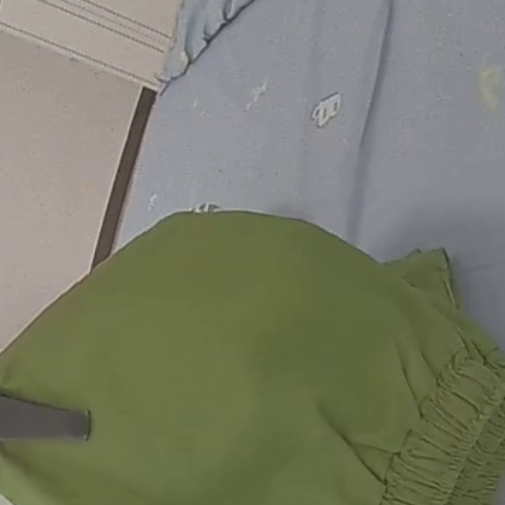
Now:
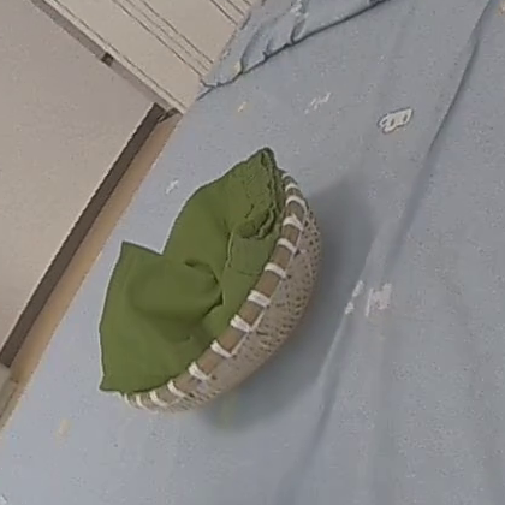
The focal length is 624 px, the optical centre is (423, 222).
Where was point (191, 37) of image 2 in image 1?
[147, 22]
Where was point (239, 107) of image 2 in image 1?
[193, 105]
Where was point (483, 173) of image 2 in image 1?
[418, 175]
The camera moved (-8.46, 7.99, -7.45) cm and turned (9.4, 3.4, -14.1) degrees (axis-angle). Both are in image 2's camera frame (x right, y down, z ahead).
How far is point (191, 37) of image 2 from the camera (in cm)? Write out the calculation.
Same point in image 1: (147, 22)
Lens distortion: too large to triangulate
Depth ~ 209.9 cm
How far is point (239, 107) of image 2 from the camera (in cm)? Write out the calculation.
Same point in image 1: (193, 105)
Lens distortion: too large to triangulate
Depth ~ 113.3 cm
